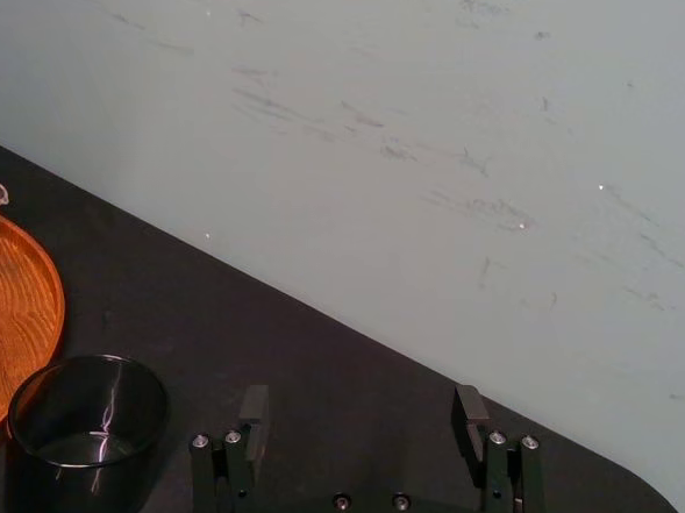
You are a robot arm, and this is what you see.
The z-distance from the camera to point (180,320) is 36.3 cm.
For point (477,44) versus point (263,239), closer to the camera is point (477,44).
Seen from the camera, point (148,305) lies at a depth of 36.4 cm.
Point (601,390) sits 39.4 cm from the camera.
